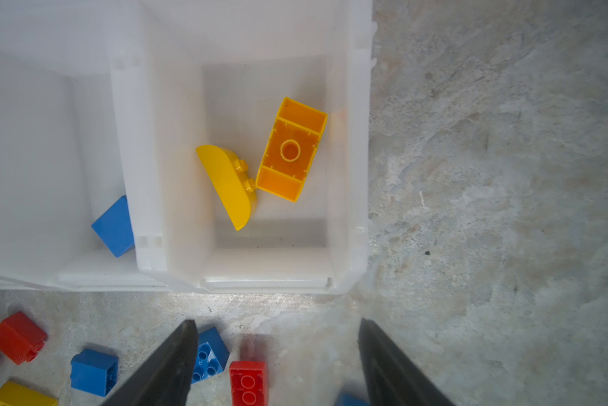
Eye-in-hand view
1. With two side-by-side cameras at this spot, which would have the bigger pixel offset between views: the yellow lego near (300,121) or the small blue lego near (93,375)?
the yellow lego
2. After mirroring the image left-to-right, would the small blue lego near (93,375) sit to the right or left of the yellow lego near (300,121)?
right
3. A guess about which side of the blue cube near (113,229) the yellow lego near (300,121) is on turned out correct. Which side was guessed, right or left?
right
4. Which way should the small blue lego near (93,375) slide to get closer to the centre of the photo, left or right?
right
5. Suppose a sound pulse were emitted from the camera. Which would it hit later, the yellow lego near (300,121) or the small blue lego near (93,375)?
the small blue lego
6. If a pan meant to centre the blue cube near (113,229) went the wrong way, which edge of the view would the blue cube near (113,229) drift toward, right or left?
left
